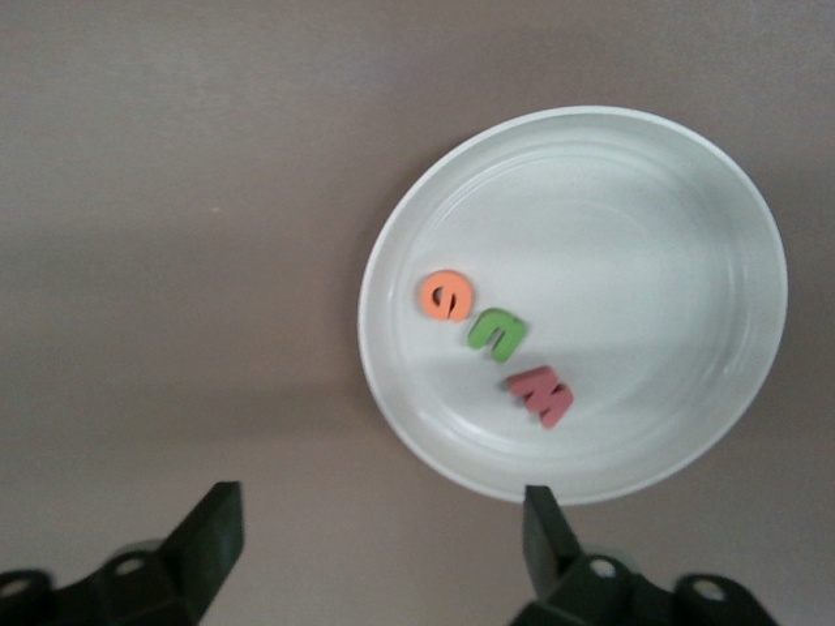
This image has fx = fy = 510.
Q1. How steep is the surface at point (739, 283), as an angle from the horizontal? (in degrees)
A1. about 32 deg

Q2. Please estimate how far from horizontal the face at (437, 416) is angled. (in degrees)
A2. about 30 deg

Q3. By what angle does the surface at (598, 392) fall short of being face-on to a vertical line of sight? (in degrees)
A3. about 1 deg

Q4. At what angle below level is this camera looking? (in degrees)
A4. about 71 deg

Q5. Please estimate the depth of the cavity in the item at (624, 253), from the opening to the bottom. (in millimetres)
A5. about 21 millimetres

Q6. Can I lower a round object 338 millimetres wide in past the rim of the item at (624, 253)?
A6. no

